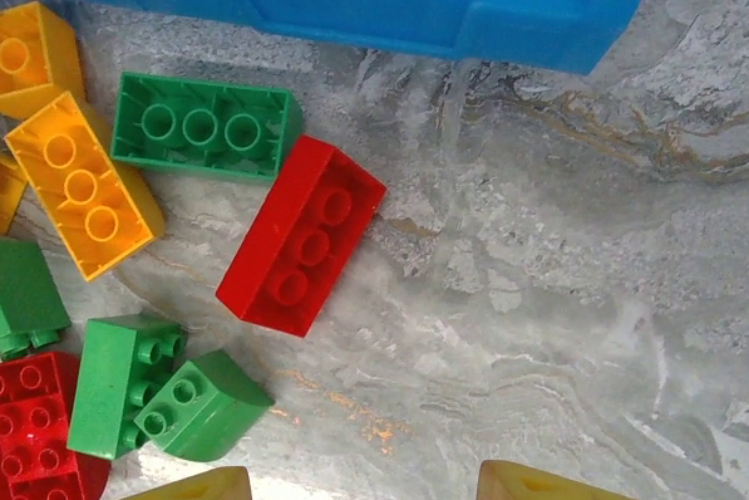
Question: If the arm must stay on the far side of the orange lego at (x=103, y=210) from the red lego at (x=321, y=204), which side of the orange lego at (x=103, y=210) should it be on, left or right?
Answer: left

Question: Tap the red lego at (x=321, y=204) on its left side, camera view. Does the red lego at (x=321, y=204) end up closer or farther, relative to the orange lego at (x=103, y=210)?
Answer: farther

